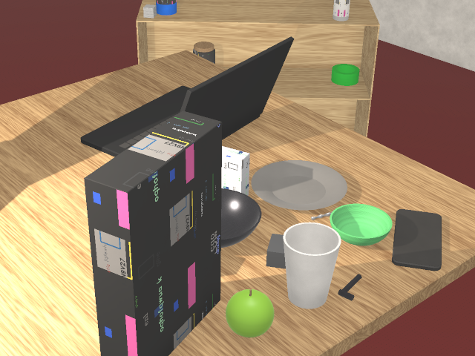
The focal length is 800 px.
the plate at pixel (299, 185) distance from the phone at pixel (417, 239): 0.24 metres
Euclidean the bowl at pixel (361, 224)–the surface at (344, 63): 2.07 metres
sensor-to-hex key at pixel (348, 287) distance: 1.15 metres
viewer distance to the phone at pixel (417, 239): 1.25 metres
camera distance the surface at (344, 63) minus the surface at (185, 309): 2.23 metres
